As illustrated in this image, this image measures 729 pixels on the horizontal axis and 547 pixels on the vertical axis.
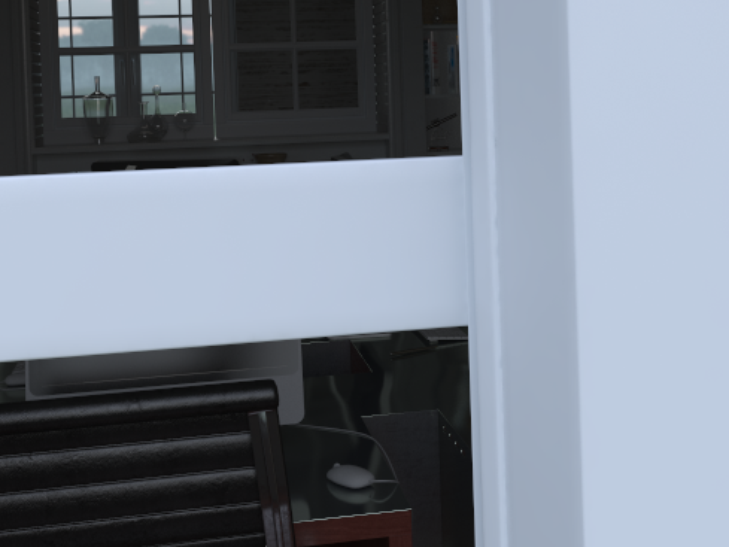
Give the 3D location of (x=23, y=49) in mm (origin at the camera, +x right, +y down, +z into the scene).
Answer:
(-1400, -925, 5545)

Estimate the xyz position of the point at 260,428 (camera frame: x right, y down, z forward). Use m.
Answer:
(-0.14, 0.21, 1.89)

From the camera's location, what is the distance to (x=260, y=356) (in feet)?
8.21

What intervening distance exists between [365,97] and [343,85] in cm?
12

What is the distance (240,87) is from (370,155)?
668mm

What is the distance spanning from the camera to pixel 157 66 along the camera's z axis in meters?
5.98

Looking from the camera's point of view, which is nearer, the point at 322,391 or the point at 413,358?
the point at 322,391

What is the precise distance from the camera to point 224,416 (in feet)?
6.20

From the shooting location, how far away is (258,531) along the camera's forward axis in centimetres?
195

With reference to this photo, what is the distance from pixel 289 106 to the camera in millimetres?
6083

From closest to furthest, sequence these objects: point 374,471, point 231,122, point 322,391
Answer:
point 374,471, point 322,391, point 231,122

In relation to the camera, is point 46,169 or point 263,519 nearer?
point 263,519

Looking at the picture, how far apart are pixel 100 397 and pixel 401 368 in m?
1.50

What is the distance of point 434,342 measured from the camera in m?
3.57

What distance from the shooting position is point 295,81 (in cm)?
605

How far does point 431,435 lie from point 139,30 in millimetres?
3595

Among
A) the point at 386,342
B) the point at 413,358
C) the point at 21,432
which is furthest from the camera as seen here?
the point at 386,342

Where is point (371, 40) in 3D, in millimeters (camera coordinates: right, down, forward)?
(28, -1072, 6062)

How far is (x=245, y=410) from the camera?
6.11ft

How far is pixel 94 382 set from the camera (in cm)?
247

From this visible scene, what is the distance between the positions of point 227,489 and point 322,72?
434 centimetres

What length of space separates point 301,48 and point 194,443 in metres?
4.33

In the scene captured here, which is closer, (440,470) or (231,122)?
(440,470)
